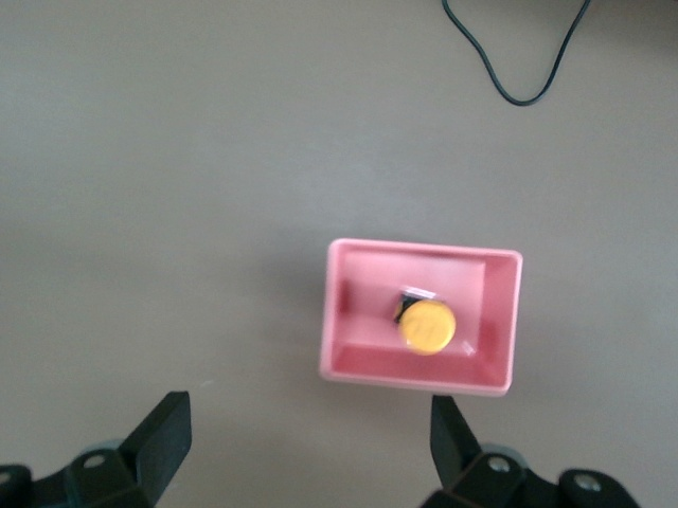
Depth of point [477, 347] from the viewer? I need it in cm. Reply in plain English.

From the viewpoint of this photo, point [477, 347] is 37.0cm away.

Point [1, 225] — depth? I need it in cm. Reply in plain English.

Along the camera's viewing axis, point [1, 225] is 40.9cm out.

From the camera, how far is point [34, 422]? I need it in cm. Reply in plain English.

Point [34, 422] lies at roughly 41.3cm from the camera.

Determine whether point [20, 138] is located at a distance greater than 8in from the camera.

Yes

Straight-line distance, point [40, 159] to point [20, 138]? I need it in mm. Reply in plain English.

From point [40, 159] to point [20, 138] it is 30mm.

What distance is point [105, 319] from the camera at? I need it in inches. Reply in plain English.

The range from the camera to point [105, 319] is 15.9in.

